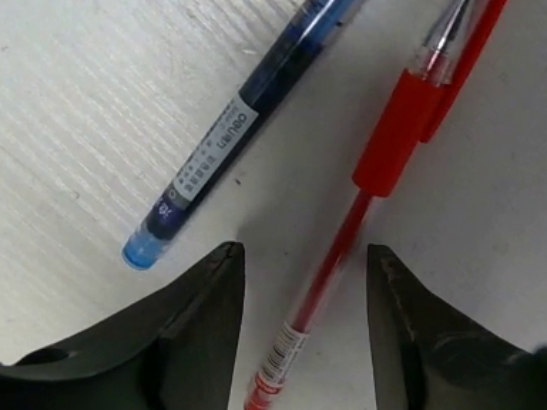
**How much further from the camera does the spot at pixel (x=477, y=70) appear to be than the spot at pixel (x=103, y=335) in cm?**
approx. 3.3 centimeters

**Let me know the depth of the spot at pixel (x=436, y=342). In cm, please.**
approx. 8.0 centimeters

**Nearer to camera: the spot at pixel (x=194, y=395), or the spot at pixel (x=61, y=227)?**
the spot at pixel (x=194, y=395)

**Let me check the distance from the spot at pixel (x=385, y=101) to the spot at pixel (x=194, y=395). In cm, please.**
approx. 7.6 centimeters

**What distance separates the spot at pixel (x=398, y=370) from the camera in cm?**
approx. 7.6 centimeters

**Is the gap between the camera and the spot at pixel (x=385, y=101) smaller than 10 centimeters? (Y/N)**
N

